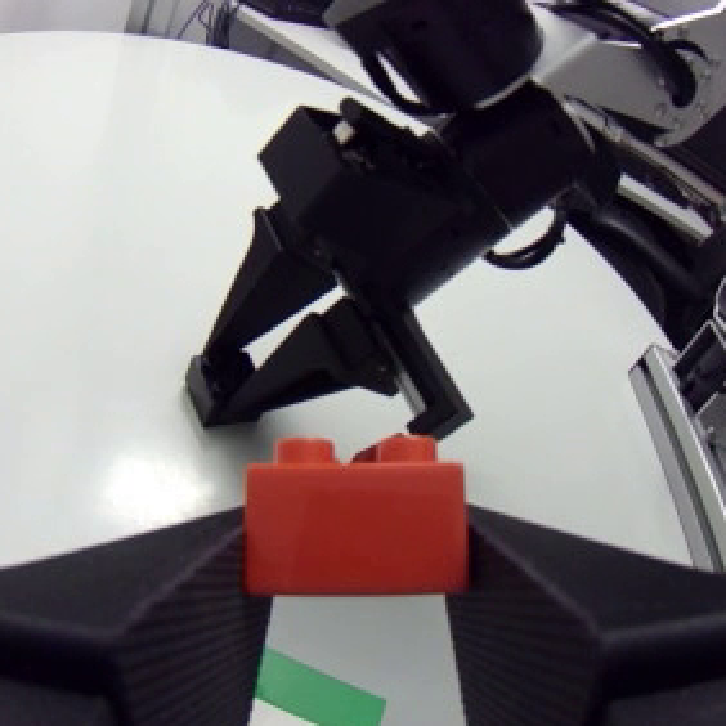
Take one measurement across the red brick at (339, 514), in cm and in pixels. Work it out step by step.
Real span ≈ 3.3 cm
Endpoints: (243, 514), (467, 514)
Span in pixels = 467 − 243 = 224 px
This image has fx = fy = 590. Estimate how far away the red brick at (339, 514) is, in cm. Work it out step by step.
Depth = focal length × real span ÷ span in pixels = 590 × 3.3 ÷ 224 = 8.7 cm
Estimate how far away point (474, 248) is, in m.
0.23
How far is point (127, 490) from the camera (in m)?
0.24
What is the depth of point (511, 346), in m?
0.45
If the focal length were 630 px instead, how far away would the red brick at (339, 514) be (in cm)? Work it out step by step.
Depth = focal length × real span ÷ span in pixels = 630 × 3.3 ÷ 224 = 9.3 cm
